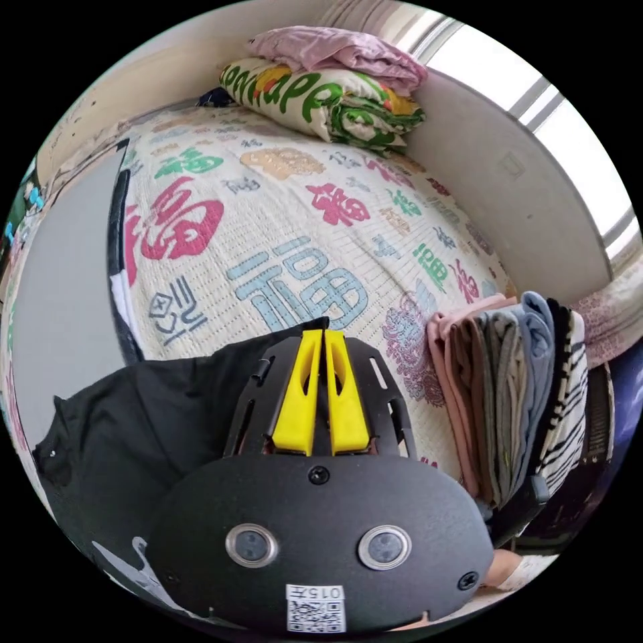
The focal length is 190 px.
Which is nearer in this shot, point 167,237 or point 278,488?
point 278,488

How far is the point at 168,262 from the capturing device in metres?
0.199

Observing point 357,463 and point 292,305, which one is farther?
point 292,305

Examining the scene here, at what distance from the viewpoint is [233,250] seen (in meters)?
0.239

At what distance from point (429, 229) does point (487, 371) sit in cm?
44.6

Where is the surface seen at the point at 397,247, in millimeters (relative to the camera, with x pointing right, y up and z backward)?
(158, 172, -361)

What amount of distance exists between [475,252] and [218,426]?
2.938 feet

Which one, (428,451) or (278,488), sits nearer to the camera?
(278,488)

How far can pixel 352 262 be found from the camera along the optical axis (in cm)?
30.1

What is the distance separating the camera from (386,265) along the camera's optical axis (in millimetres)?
325

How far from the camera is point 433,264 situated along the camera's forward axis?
39.9 cm

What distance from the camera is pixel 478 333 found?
0.684ft

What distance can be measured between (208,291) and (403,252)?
0.370m

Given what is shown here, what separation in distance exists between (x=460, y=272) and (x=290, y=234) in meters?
0.477

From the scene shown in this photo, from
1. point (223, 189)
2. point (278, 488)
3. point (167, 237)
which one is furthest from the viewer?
point (223, 189)

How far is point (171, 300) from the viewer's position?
0.614 ft

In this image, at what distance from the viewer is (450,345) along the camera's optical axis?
24.5 cm

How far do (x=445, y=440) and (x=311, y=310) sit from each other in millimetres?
306

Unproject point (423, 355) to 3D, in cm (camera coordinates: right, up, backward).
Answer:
(16.5, -4.4, -28.1)

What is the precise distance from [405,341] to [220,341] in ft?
0.859

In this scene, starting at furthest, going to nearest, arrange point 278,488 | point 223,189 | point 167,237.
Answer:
point 223,189
point 167,237
point 278,488

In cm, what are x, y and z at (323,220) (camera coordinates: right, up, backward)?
(0.0, 20.2, -31.9)

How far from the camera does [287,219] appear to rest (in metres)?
0.291
